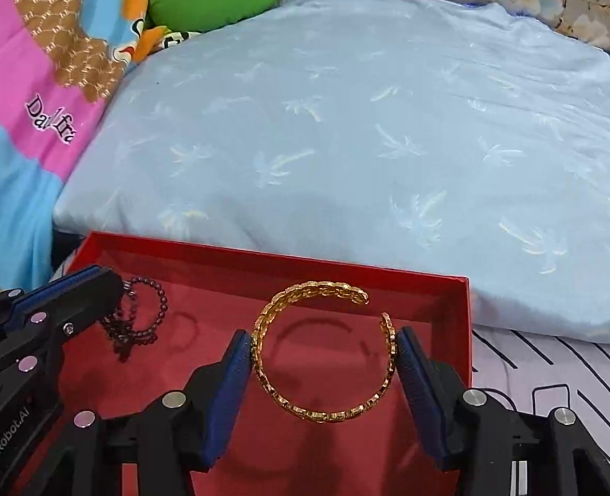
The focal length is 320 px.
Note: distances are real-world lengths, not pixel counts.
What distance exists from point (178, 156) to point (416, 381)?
0.24 m

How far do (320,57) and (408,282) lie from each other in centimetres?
33.7

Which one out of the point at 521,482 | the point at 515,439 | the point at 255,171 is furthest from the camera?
the point at 255,171

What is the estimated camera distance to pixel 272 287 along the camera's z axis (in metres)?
0.18

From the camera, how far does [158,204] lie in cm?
21.3

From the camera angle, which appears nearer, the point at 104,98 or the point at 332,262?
the point at 332,262

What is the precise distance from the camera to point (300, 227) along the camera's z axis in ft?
0.62

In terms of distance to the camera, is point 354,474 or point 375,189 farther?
point 375,189

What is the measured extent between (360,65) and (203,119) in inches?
7.55

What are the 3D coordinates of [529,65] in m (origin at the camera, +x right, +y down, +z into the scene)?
(0.352, -0.298, 0.359)

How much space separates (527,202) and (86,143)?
43.2 cm

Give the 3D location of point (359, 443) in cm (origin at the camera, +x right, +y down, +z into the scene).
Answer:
(2.6, 9.9, 13.9)

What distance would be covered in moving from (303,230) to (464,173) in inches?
4.78

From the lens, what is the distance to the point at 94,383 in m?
0.17

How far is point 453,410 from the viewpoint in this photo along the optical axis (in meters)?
0.07

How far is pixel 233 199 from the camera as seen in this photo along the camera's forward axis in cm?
20.8

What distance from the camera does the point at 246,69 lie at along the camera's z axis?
0.36 m

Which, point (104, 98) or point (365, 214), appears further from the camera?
point (104, 98)

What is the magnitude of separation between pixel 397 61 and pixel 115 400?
0.44 m

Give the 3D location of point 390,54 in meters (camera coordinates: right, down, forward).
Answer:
(0.108, -0.255, 0.357)

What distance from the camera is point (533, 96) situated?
278mm

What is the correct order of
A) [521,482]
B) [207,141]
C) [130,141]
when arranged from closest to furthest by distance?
[521,482]
[207,141]
[130,141]

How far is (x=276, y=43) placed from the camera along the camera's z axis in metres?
0.42
